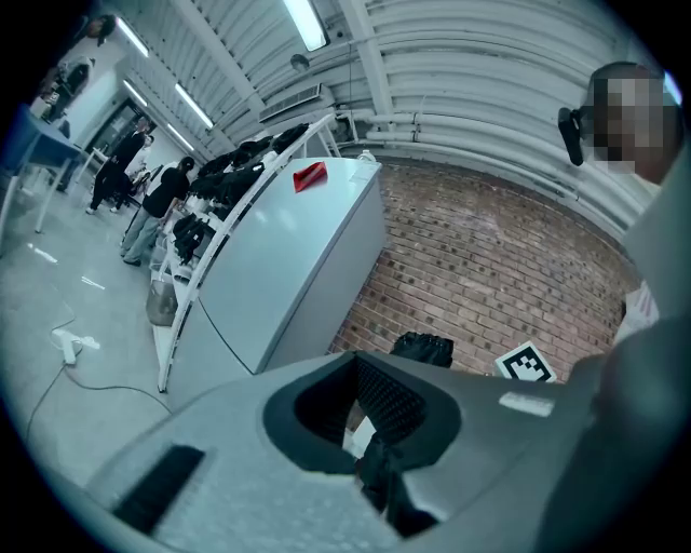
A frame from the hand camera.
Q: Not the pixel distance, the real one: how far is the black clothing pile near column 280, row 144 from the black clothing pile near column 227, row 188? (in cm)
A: 39.8 centimeters
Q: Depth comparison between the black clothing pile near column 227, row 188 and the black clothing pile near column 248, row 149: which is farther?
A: the black clothing pile near column 248, row 149
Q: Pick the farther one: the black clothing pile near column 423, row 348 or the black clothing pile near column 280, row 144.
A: the black clothing pile near column 280, row 144
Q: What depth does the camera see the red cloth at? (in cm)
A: 62.0 centimeters
